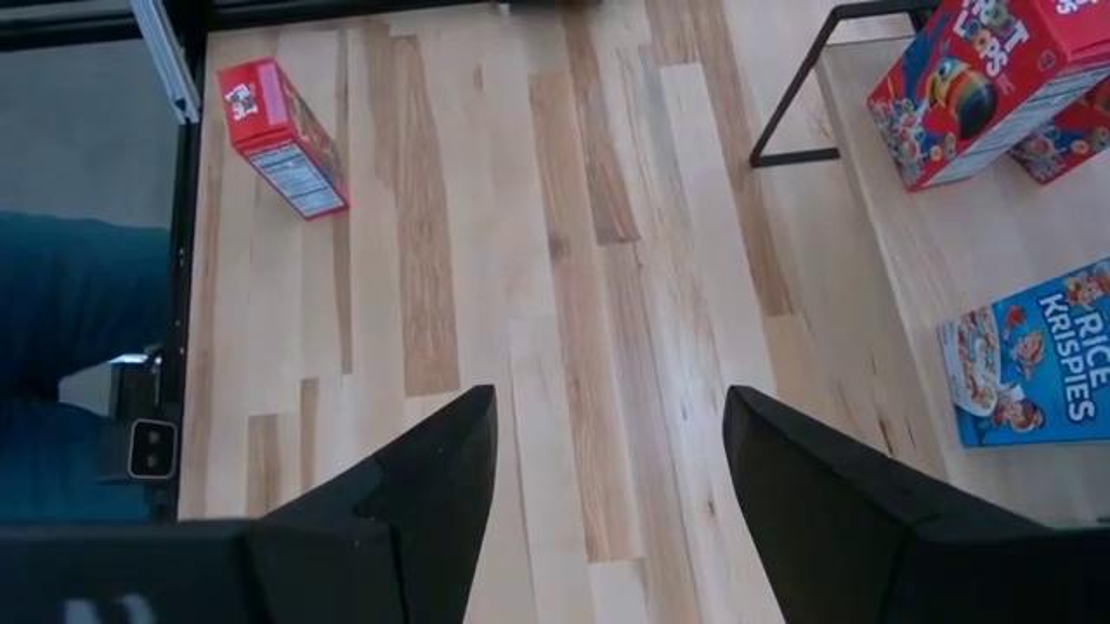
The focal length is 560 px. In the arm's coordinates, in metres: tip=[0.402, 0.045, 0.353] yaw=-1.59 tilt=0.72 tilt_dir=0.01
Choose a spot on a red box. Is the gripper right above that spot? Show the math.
Red box: at (283, 141)
Spot straight below the gripper: (588, 496)
Gap right in the image ≈ -0.223 m
Gap up in the image ≈ 0.244 m
Image right, in the arm's axes = (cos(yaw), sin(yaw)) = (cos(-1.59), sin(-1.59)) = (-0.019, -1.000)
Image up, in the arm's axes = (-sin(yaw), cos(yaw)) = (1.000, -0.019)
Move = gap right × image right + gap up × image up = -0.223 × (-0.019, -1.000) + 0.244 × (1.000, -0.019) = (0.248, 0.218) m
Goal = tip + move = (0.402, 0.045) + (0.248, 0.218) = (0.650, 0.263) m
Length of the move = √(0.248² + 0.218²) = 0.330 m
Lined up (within 0.02 m)? 0.330 ≥ 0.02, so no
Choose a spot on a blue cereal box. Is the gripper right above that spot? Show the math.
Blue cereal box: at (1027, 345)
Spot straight below the gripper: (588, 496)
Gap right in the image ≈ 0.208 m
Gap up in the image ≈ 0.058 m
Image right, in the arm's axes = (cos(yaw), sin(yaw)) = (cos(-1.59), sin(-1.59)) = (-0.019, -1.000)
Image up, in the arm's axes = (-sin(yaw), cos(yaw)) = (1.000, -0.019)
Move = gap right × image right + gap up × image up = 0.208 × (-0.019, -1.000) + 0.058 × (1.000, -0.019) = (0.054, -0.209) m
Goal = tip + move = (0.402, 0.045) + (0.054, -0.209) = (0.456, -0.164) m
Length of the move = √(0.054² + (-0.209)²) = 0.216 m
Lined up (within 0.02 m)? 0.216 ≥ 0.02, so no
